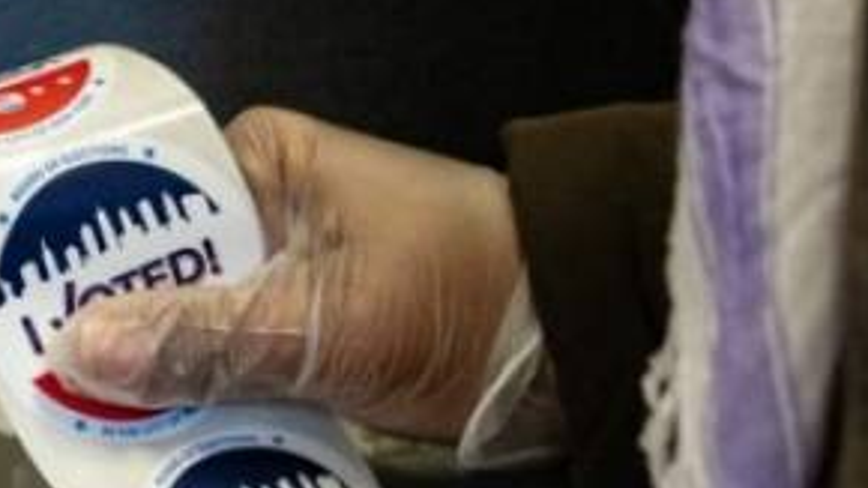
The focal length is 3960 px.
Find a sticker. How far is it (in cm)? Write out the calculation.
Location: (100, 258)
Edges: (28, 396), (160, 148)
Span in pixels = sqrt((160 - 28)**2 + (396 - 148)**2) = 281 px
True span ~ 5.5 cm
Distance from the camera = focal length * true span / span in pixels = 3960 * 5.5 / 281 = 77.5 cm
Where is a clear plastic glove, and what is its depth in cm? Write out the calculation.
Location: (324, 288)
Edges: (55, 366), (516, 235)
Span in pixels = sqrt((516 - 55)**2 + (366 - 235)**2) = 479 px
True span ~ 9.8 cm
Distance from the camera = focal length * true span / span in pixels = 3960 * 9.8 / 479 = 81.0 cm
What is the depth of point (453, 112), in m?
0.862
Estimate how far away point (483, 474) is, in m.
0.831
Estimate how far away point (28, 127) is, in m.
0.766
